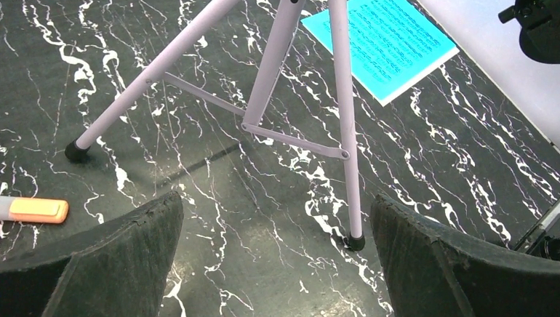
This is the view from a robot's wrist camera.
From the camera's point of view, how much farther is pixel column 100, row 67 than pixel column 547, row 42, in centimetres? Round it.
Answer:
17
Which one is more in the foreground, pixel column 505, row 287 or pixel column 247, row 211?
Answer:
pixel column 505, row 287
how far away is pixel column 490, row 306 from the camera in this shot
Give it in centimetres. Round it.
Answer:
6
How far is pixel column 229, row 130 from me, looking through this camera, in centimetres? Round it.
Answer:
43
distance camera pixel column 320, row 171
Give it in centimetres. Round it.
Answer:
44
